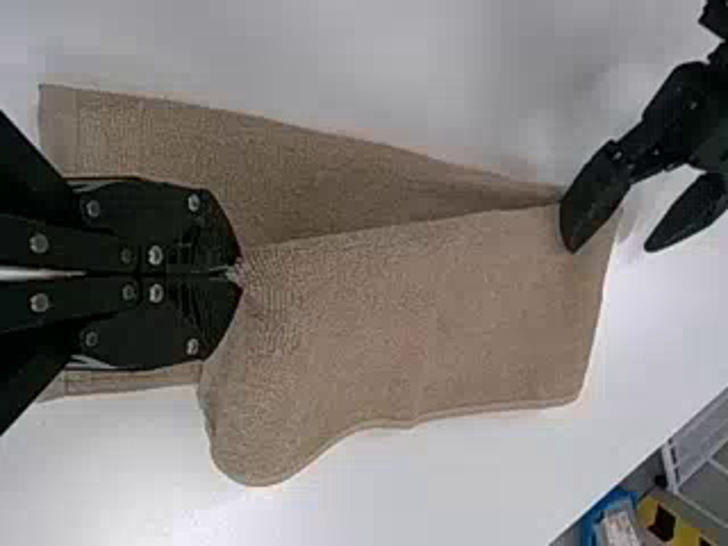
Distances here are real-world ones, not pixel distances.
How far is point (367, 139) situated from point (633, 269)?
29.5cm

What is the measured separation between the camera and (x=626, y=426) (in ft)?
1.66

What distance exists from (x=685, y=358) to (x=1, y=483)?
601 millimetres

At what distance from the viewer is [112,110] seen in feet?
0.85

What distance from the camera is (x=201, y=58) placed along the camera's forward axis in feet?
0.91

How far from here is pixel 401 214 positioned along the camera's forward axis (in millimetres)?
333

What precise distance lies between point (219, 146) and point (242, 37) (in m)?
0.06

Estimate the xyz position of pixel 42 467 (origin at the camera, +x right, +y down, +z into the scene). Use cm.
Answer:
(-18.7, 11.4, 30.5)

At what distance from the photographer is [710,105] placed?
10.46 inches

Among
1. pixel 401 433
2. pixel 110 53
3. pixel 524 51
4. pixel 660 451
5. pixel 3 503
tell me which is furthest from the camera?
pixel 660 451

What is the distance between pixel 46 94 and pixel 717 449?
2571 millimetres

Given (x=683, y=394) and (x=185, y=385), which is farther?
(x=683, y=394)

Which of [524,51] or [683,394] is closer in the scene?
[524,51]

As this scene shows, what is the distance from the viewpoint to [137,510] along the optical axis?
0.33 meters

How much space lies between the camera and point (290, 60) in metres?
0.29

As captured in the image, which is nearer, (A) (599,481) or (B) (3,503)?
(B) (3,503)

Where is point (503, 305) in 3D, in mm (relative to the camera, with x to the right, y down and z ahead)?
(109, 26, 375)

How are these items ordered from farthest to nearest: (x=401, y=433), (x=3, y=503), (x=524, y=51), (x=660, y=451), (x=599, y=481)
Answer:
(x=660, y=451)
(x=599, y=481)
(x=401, y=433)
(x=524, y=51)
(x=3, y=503)

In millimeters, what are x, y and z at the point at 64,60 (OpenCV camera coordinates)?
(-147, -105, 256)

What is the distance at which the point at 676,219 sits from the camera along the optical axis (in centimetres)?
39.8

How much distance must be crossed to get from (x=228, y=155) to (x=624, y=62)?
31.8cm

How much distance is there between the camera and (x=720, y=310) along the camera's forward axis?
514 millimetres

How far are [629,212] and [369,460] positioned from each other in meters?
0.31
